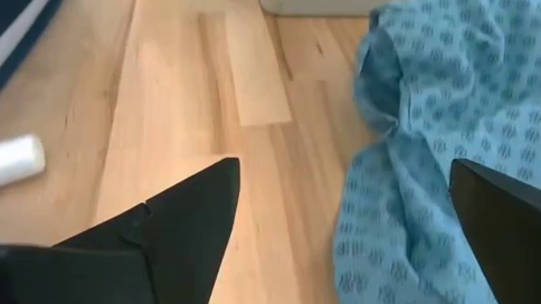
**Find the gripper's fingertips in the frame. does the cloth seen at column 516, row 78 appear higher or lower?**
In the frame, the cloth seen at column 516, row 78 appears higher than the gripper's fingertips.

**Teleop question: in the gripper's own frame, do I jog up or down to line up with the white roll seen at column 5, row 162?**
It's down in the gripper's frame.

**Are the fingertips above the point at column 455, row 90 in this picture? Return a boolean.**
False.

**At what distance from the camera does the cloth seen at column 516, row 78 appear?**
About 294 millimetres.

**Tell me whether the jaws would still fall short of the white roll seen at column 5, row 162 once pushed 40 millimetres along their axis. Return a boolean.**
true

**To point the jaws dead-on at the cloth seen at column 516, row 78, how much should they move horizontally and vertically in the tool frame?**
Shift 153 millimetres right and 24 millimetres down.

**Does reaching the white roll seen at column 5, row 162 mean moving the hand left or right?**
I'd say left.

